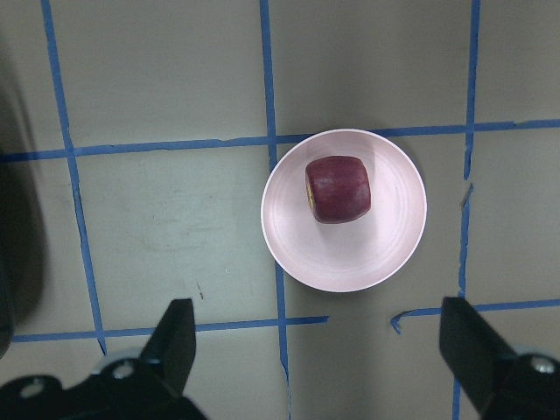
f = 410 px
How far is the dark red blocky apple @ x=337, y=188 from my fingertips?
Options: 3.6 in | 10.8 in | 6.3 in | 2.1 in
10.8 in
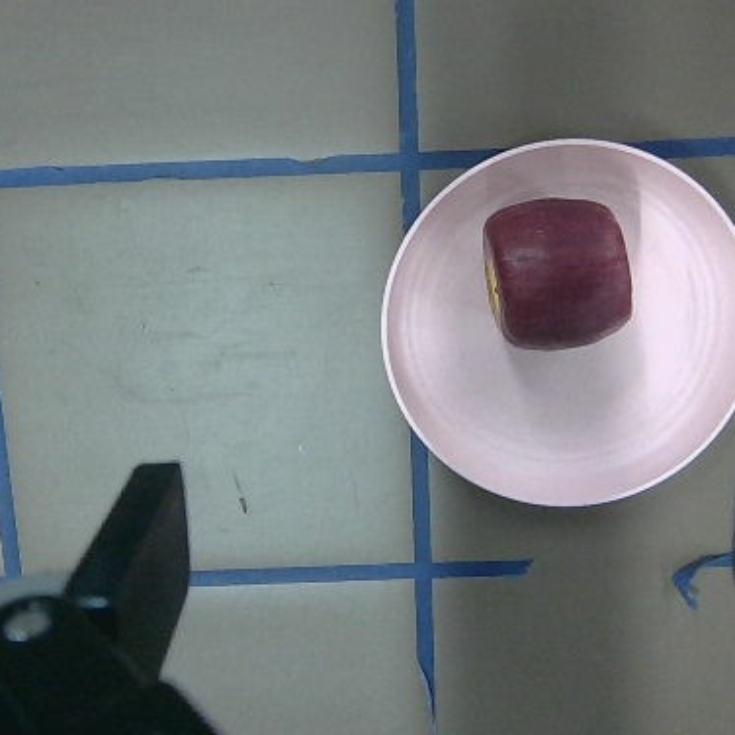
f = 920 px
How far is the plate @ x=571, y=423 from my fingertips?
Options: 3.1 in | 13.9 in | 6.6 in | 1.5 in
13.9 in
